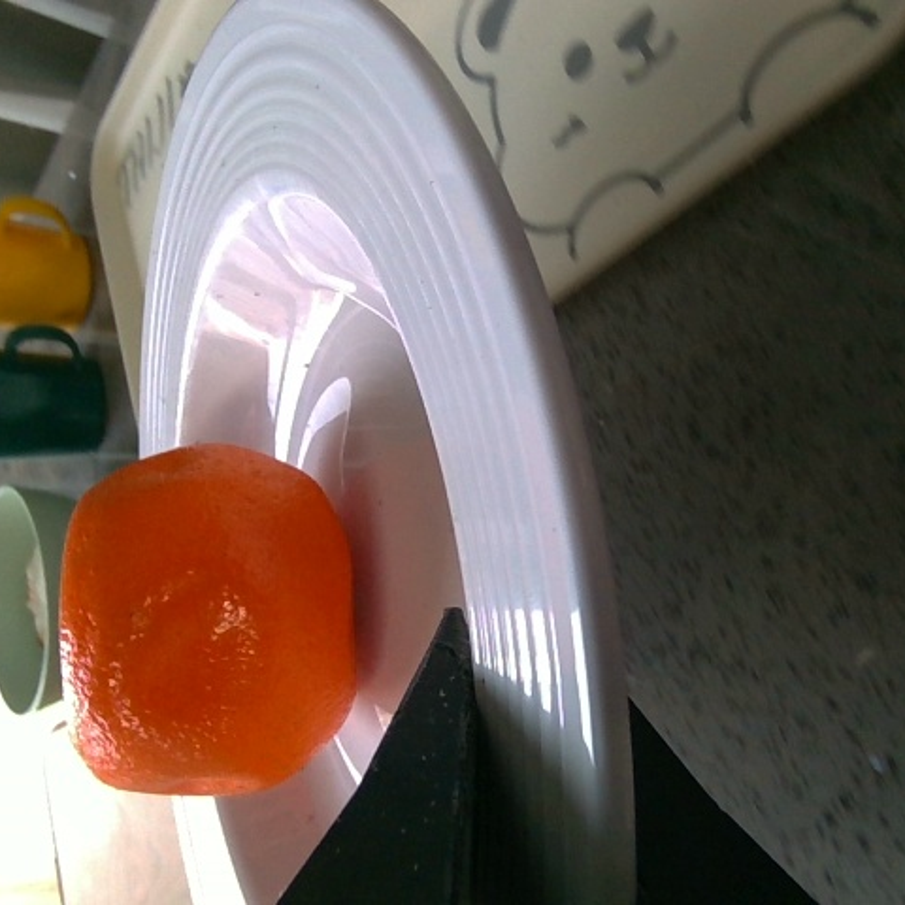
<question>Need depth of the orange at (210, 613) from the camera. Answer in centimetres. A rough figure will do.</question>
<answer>13 cm.</answer>
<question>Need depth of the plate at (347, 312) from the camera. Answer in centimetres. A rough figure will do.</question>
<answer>15 cm.</answer>
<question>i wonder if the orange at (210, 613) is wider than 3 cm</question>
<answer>Yes.</answer>
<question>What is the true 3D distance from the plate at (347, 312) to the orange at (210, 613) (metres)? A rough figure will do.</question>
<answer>0.06 m.</answer>
